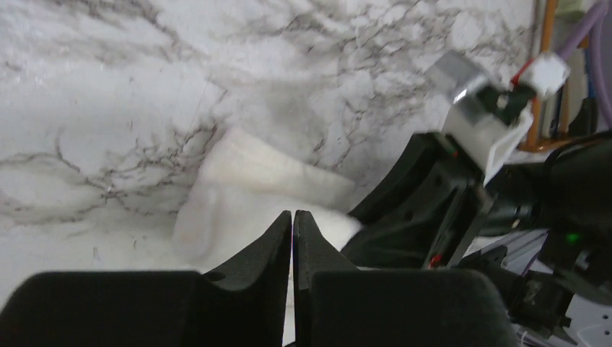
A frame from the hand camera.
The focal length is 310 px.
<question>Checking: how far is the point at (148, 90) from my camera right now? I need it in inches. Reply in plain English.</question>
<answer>Depth: 7.9 in.</answer>
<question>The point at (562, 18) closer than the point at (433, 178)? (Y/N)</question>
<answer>N.</answer>
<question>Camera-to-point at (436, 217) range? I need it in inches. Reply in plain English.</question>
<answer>About 8.5 in from the camera.</answer>
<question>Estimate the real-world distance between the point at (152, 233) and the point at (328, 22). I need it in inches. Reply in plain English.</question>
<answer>8.7 in or so.</answer>
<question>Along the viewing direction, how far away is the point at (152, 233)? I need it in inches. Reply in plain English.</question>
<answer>Roughly 8.7 in.</answer>
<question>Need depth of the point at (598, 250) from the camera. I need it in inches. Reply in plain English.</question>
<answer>About 9.2 in from the camera.</answer>
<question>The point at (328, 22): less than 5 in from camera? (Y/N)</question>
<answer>N.</answer>
